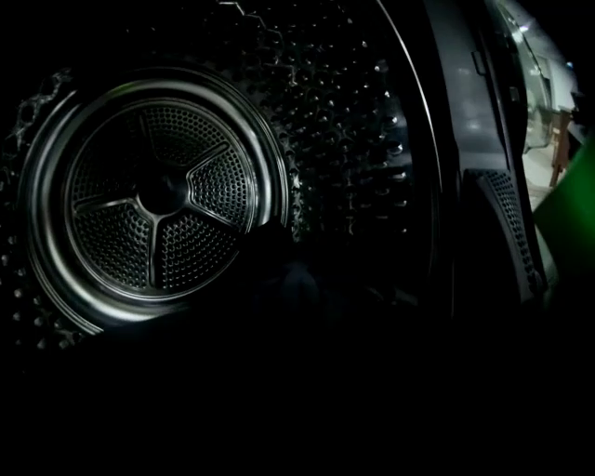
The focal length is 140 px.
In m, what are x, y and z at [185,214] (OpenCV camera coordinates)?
(-0.223, -0.044, 0.234)

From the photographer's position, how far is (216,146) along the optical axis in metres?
0.26

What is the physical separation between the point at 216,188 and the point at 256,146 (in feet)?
0.47

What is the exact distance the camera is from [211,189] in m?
0.27

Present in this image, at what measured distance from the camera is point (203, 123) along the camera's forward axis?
0.728 ft

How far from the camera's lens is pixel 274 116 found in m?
0.28

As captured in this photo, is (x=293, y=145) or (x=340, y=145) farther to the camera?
(x=293, y=145)

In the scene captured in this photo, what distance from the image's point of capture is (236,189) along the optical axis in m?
0.31

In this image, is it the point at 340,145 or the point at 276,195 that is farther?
the point at 276,195

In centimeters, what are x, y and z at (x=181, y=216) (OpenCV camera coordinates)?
(-22.8, -3.9, 22.9)

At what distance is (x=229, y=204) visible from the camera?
30.3 cm

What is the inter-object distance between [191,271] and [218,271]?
0.06 meters

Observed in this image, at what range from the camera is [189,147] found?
0.22 metres

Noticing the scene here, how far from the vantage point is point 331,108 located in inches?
8.52

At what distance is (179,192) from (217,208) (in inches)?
3.33

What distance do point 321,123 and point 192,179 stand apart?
294 millimetres

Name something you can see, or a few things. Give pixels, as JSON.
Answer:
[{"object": "perforated steel drum", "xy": [162, 194]}]
